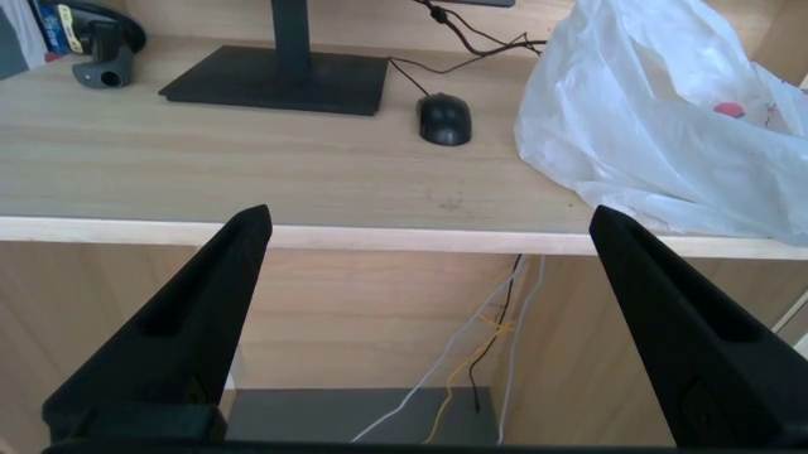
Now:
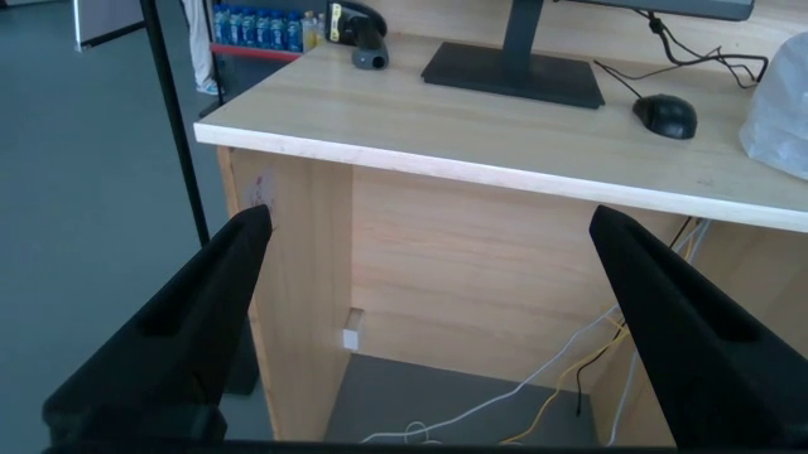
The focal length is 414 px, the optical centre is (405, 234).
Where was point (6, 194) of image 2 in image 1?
out of view
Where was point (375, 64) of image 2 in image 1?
[107, 82]
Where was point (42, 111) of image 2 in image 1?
out of view
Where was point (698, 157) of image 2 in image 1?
[462, 167]
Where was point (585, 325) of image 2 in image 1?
[467, 323]
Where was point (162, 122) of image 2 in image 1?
hidden
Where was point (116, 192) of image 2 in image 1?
out of view
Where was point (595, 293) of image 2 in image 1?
[469, 290]
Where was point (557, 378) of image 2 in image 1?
[448, 378]
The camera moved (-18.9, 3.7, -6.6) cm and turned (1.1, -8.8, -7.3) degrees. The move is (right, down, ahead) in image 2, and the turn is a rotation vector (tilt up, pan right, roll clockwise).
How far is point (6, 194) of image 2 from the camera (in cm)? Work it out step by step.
In image 1: out of view, so can't triangulate
Depth ≈ 174.0 cm
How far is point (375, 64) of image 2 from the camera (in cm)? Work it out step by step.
In image 1: (107, 82)
Lens distortion: small
Without the rotation = (107, 82) rotated by (-1.1, 8.8, 7.3) degrees = (214, 74)
Disparity in x = 214 − 375 = -161 px
Pixels from centre = 214 − 405 = -191 px
Depth = (focal length × move right − pixels from centre × move ahead) ÷ disparity = (414 × (-18.9) − (-191) × (-6.6)) ÷ (-161) = (-7824.6 − 1260.6) ÷ (-161) = -9085.2 ÷ (-161) = 56.4 cm
